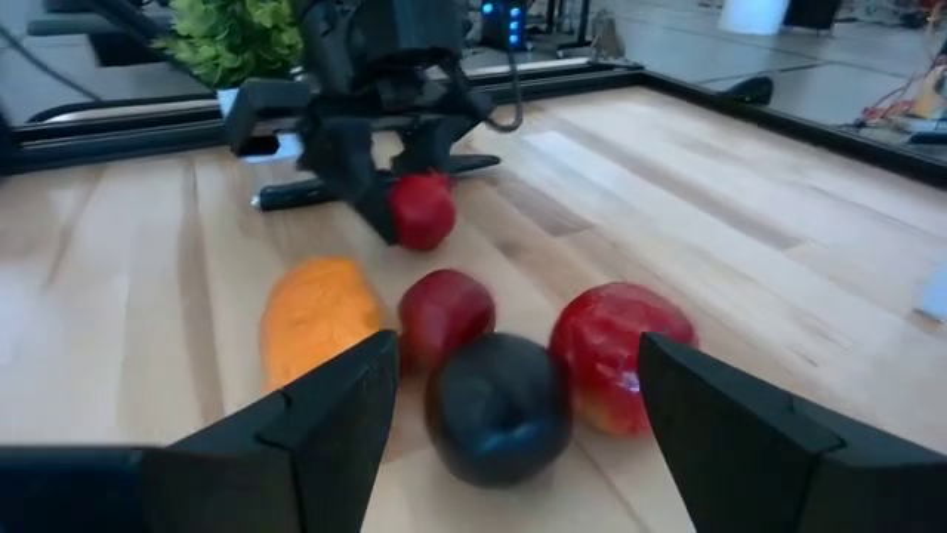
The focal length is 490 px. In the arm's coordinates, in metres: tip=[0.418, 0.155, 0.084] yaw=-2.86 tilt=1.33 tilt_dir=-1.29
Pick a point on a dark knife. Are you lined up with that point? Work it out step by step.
Dark knife: at (296, 193)
Going straight down, the gripper lands: below the picture
Offset right in the picture ≈ -0.147 m
Offset up in the picture ≈ 0.256 m
Picture right, in the arm's axes = (cos(yaw), sin(yaw)) = (cos(-2.86), sin(-2.86)) = (-0.961, -0.278)
Picture up, in the arm's axes = (-sin(yaw), cos(yaw)) = (0.278, -0.961)
Move = offset right · picture right + offset up · picture up = -0.147 · (-0.961, -0.278) + 0.256 · (0.278, -0.961) = (0.212, -0.205) m
Goal = tip + move = (0.418, 0.155) + (0.212, -0.205) = (0.630, -0.050) m
Length of the move = √(0.212² + (-0.205)²) = 0.295 m
Lined up (within 0.02 m)? 0.295 ≥ 0.02, so no
